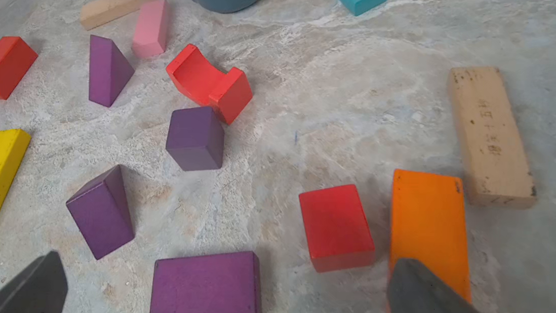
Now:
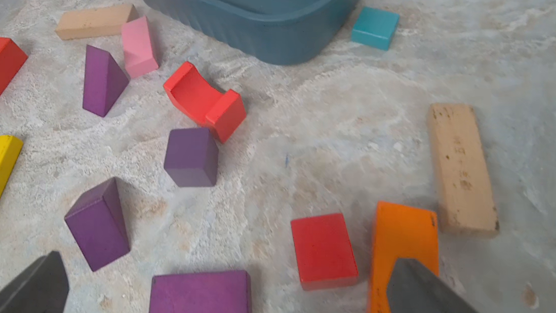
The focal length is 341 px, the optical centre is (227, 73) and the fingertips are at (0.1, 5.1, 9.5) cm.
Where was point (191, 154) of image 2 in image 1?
[193, 134]
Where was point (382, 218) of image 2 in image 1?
[400, 188]
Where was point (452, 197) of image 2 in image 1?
[479, 164]
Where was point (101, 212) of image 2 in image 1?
[103, 197]
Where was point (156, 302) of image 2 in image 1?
[159, 287]
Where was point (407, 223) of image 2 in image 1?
[429, 193]
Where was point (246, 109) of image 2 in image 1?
[253, 89]
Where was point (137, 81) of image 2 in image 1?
[143, 70]
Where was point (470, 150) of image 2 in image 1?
[498, 113]
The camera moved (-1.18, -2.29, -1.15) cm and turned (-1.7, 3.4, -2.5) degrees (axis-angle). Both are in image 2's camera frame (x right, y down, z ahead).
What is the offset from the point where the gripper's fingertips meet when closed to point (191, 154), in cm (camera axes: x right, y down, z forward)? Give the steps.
Same point in image 1: (193, 134)
Lens distortion: small
With the camera's turn undone = (193, 134) rotated by (1.7, -3.4, 2.5) degrees = (170, 122)
Disparity in y = 122 - 154 = -32 px
Pixels from centre = 122 - 73 = 49 px
Depth = (focal length * move down - pixels from centre * move ahead) / disparity = (341 * (-2.29) - 49 * (-1.15)) / (-32) = (-780.89 - (-56.35)) / (-32) = -724.54 / (-32) = 22.6 cm
Right of the camera ≈ -2.4 cm
Down from the camera ≈ 5.0 cm
Offset = (right, down, depth) - fingertips = (-2.4, 5.0, 22.6) - (0.1, 5.1, 9.5) = (-2.5, -0.1, 13.1) cm
Between the fingers? no
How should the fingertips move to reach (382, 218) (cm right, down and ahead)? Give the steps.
Same point in image 1: (400, 188)
Lens distortion: small, but non-square pixels can throw off triangulation
Estimated depth ≈ 18.6 cm
Right of the camera ≈ 8.5 cm
Down from the camera ≈ 7.3 cm
Offset = (right, down, depth) - fingertips = (8.5, 7.3, 18.6) - (0.1, 5.1, 9.5) = (8.4, 2.2, 9.1) cm
Between the fingers? no
